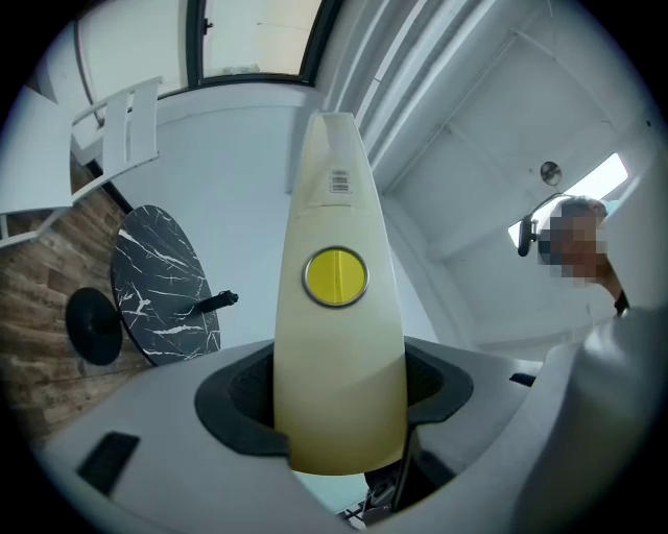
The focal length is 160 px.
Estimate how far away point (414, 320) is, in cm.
168.0
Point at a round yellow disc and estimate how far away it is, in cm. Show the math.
Pixel: (335, 276)
Edges: (303, 277), (367, 277)
Size in pixels = 367 - 303 = 64 px
Actual size ≈ 4.3 cm
Distance from the camera = focal length * actual size / size in pixels = 160 * 4.3 / 64 = 10.8 cm
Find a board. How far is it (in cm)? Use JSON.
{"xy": [337, 208], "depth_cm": 11.8}
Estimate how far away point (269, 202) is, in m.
1.576
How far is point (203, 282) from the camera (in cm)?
86.5
